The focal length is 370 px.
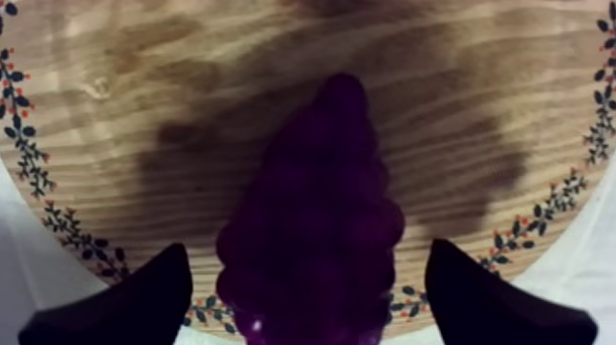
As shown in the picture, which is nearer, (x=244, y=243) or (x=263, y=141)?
(x=244, y=243)

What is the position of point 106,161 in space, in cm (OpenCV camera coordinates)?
(-8.3, -0.5, 13.7)

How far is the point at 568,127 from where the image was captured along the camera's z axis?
0.133m

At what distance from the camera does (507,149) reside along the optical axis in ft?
0.457

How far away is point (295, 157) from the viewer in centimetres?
10.7

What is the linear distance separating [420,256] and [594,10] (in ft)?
0.445

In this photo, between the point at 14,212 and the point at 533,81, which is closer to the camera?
the point at 533,81

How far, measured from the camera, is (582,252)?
0.174 metres

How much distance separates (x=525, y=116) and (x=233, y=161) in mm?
120

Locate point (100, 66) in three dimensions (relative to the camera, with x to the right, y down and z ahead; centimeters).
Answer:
(-8.0, -4.1, 12.3)

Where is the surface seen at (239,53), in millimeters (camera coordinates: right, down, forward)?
(-24, -42, 126)

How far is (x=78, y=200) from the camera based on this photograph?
142mm

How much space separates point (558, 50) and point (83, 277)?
0.253 meters

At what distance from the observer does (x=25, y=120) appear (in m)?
0.125

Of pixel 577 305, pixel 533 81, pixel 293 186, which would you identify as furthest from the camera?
pixel 577 305

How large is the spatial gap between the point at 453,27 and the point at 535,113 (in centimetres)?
5.1

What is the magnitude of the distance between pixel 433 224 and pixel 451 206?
11 millimetres

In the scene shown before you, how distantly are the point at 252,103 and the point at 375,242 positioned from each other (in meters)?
0.067

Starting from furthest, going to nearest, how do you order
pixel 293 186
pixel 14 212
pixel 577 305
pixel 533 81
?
pixel 577 305 → pixel 14 212 → pixel 533 81 → pixel 293 186

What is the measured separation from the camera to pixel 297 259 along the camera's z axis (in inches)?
4.09

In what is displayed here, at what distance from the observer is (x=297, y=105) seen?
13.3 centimetres

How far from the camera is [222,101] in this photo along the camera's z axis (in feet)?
0.434

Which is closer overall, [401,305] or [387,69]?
[387,69]
